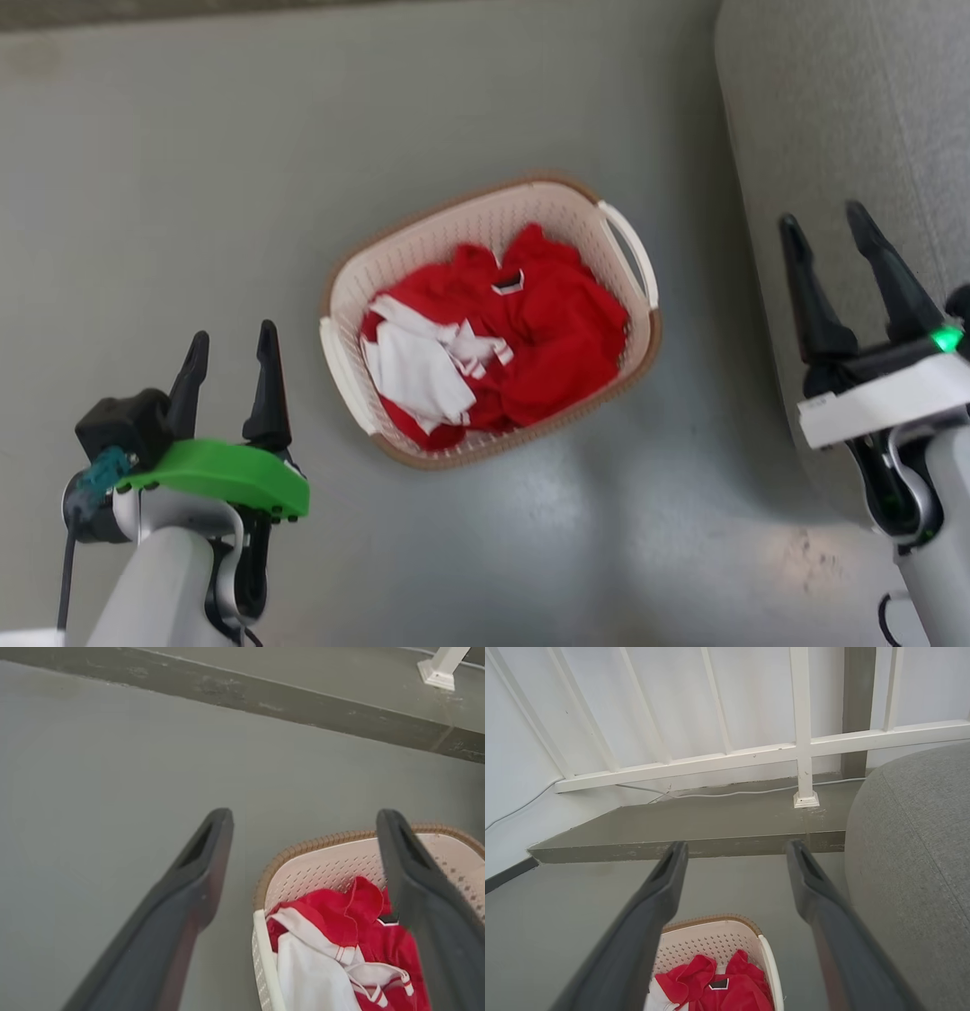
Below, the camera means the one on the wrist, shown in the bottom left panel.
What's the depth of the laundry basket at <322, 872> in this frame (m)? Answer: Roughly 0.405 metres from the viewpoint.
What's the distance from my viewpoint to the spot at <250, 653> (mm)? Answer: The depth is 617 millimetres.
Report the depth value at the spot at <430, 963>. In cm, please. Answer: About 7.1 centimetres from the camera.
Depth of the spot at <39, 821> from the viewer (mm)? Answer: 475 millimetres, roughly.
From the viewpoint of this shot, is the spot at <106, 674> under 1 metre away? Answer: yes
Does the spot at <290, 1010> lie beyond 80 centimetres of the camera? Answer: no
